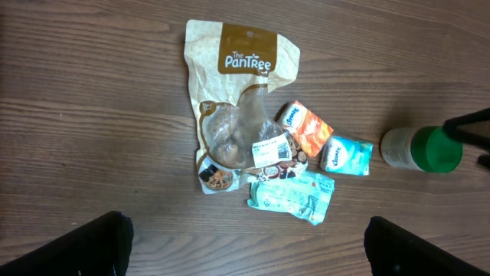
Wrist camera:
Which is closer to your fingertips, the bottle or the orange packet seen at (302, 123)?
The orange packet.
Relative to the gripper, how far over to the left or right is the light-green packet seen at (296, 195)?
Right: 0.071 m.
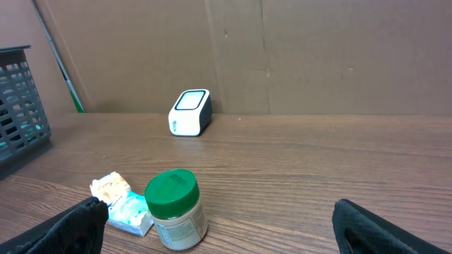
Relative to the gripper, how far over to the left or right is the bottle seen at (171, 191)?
Left: 0.063 m.
